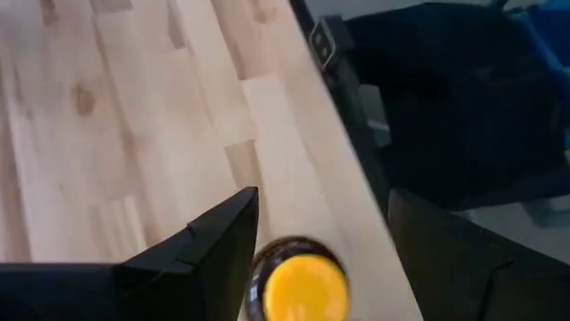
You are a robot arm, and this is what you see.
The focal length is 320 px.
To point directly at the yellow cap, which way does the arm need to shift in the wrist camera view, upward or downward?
Down.
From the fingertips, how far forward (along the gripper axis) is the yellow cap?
4 centimetres.
